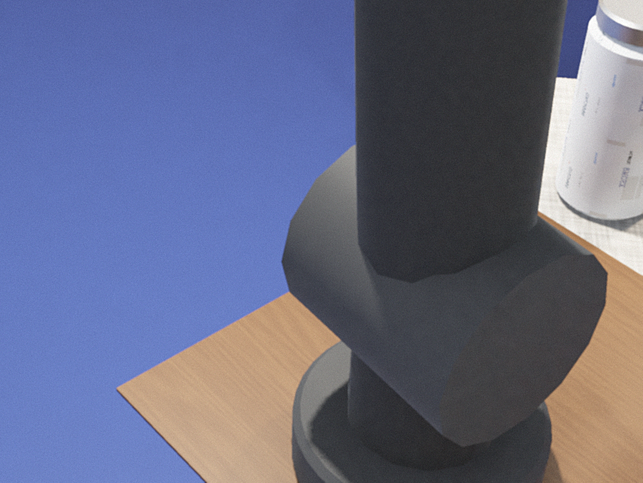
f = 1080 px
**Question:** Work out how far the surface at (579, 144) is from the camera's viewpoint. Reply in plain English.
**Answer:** The surface at (579, 144) is at a depth of 0.72 meters.

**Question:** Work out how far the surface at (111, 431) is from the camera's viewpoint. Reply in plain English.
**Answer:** The surface at (111, 431) is at a depth of 1.37 meters.

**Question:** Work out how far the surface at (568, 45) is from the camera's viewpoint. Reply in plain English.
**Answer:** The surface at (568, 45) is at a depth of 2.18 meters.

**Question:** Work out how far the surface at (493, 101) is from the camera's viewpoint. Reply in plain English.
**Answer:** The surface at (493, 101) is at a depth of 0.39 meters.

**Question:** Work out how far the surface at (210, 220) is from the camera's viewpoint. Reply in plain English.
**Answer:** The surface at (210, 220) is at a depth of 1.71 meters.

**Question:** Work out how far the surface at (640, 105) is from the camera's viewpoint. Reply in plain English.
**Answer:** The surface at (640, 105) is at a depth of 0.68 meters.

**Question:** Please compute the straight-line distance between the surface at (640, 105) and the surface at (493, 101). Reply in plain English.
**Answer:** Going straight from the surface at (640, 105) to the surface at (493, 101) covers 0.33 meters.

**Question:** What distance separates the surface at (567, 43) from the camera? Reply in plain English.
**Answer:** Seen from the camera, the surface at (567, 43) lies at a depth of 2.19 meters.

